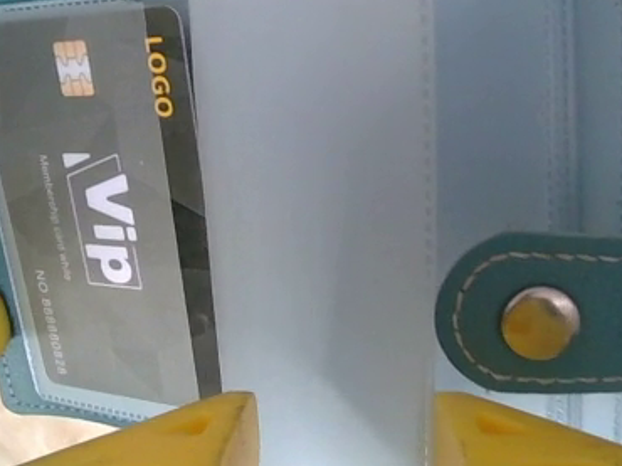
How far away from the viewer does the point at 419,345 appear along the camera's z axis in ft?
0.344

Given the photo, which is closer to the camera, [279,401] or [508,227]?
[508,227]

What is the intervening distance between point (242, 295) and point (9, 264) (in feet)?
0.218

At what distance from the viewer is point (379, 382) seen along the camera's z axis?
110 millimetres

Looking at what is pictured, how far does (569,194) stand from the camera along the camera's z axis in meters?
0.095

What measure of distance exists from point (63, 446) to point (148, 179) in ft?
0.303

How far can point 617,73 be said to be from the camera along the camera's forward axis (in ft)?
0.287

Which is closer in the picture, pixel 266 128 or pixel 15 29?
pixel 266 128

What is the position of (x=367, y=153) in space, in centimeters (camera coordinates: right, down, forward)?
(0.9, -1.2, 10.1)

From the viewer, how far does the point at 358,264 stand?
10.7 cm

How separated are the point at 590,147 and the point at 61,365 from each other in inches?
4.98

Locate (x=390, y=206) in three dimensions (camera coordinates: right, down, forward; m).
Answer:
(0.012, -0.004, 0.101)

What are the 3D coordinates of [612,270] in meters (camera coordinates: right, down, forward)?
(0.037, 0.005, 0.081)

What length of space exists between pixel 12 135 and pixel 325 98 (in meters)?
0.078

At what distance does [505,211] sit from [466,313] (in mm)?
22

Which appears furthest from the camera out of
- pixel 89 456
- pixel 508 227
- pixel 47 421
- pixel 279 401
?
pixel 47 421

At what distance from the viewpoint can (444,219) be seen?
9.9cm

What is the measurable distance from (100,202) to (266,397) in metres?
0.052

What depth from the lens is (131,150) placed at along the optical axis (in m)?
0.131

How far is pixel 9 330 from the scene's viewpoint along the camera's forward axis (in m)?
0.164

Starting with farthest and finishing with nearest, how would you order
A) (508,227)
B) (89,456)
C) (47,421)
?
(47,421) → (508,227) → (89,456)

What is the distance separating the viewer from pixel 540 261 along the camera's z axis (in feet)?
0.263
